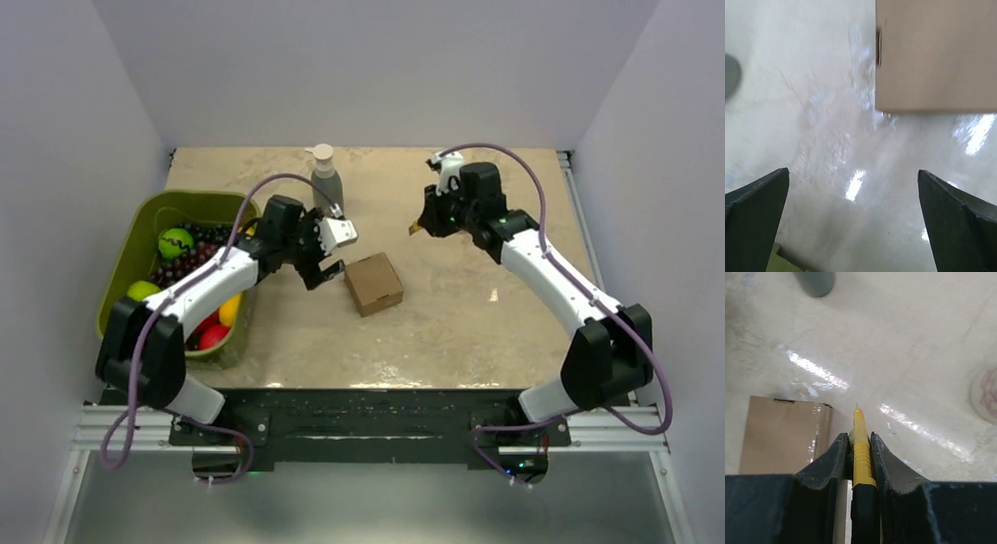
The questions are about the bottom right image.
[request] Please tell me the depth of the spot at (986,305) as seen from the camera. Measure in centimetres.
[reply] 32.7 cm
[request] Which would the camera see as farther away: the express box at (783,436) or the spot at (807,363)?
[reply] the spot at (807,363)
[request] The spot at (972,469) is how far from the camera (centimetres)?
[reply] 30.8 cm
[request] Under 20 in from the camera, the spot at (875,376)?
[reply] yes
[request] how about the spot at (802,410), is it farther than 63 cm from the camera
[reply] no
